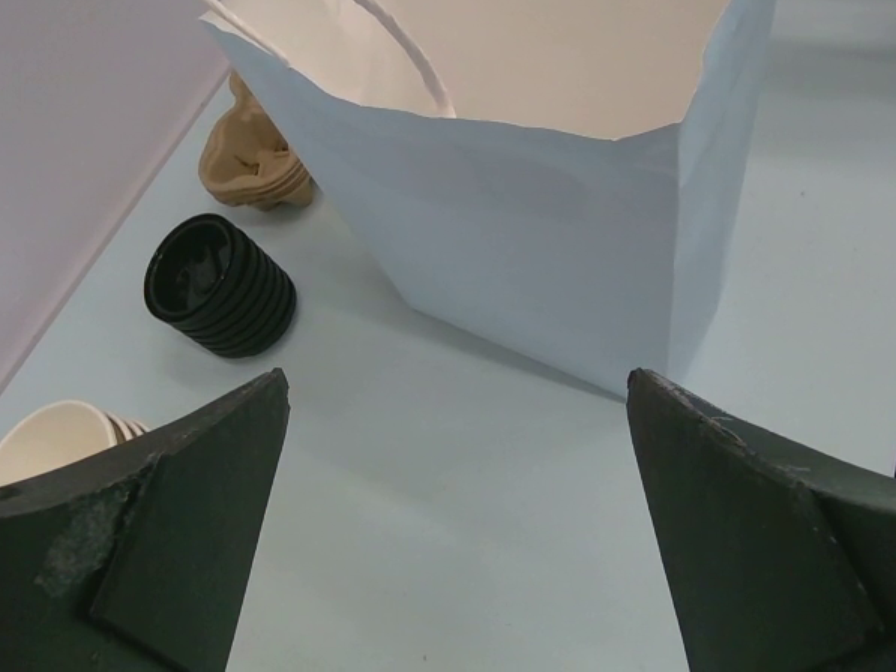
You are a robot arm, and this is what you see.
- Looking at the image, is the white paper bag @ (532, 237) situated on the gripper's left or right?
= right
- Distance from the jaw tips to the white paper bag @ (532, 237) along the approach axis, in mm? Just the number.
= 96
